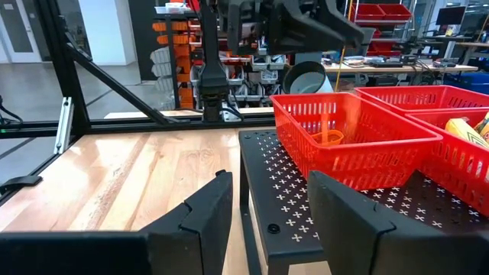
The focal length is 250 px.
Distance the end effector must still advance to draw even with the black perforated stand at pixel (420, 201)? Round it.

The black perforated stand at pixel (420, 201) is 0.09 m ahead.

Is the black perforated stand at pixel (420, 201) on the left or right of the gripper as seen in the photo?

Right.

